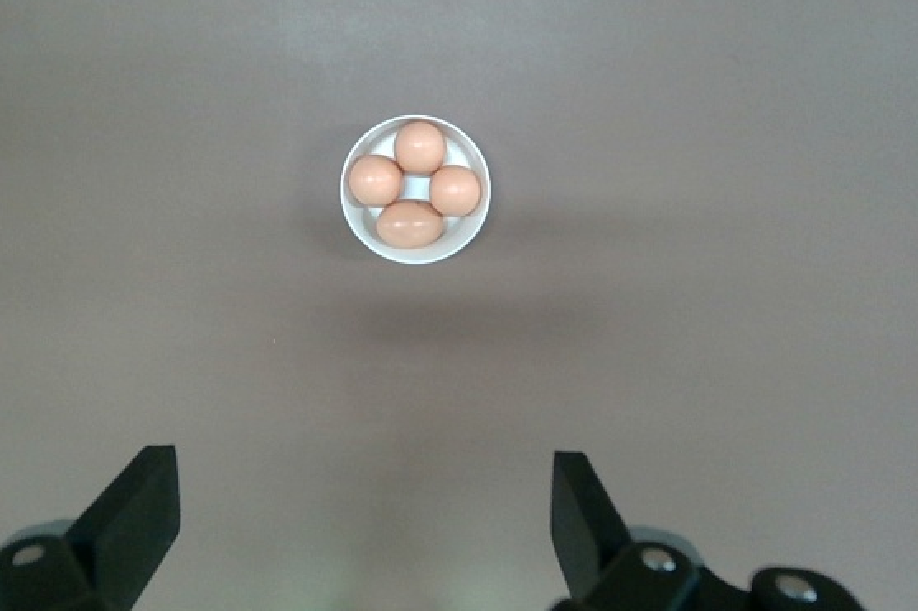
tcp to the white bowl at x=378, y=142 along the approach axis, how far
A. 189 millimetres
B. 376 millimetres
B
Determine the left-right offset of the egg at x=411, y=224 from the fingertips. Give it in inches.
0.5 inches right
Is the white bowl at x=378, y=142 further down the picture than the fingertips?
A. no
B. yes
A
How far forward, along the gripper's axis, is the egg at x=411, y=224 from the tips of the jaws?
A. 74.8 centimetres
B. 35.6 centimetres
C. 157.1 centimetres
B
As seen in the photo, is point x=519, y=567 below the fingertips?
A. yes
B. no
A
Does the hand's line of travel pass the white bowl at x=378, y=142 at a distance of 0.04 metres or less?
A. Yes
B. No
B
